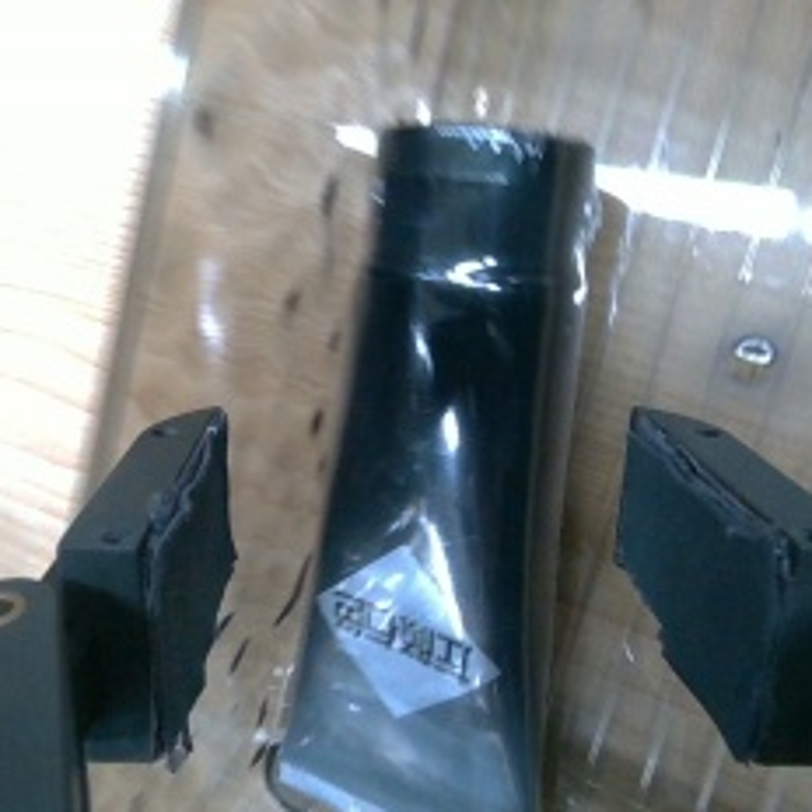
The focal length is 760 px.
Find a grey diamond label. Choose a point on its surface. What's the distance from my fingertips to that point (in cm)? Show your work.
Where the fingertips would meet: at (419, 463), depth: about 11.2 cm
Grey diamond label: at (390, 610), depth: about 14.1 cm
Forward = object depth - fingertip depth = 14.1 - 11.2 = 2.9 cm
Right of the fingertips: about -0.3 cm
Down from the fingertips: about 2.9 cm
Straight-line distance = sqrt(forward^2 + right^2 + down^2) = sqrt(2.9^2 + (-0.3)^2 + 2.9^2) = 4.1 cm
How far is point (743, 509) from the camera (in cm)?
7.6
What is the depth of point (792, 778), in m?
0.14
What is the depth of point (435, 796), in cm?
14.7
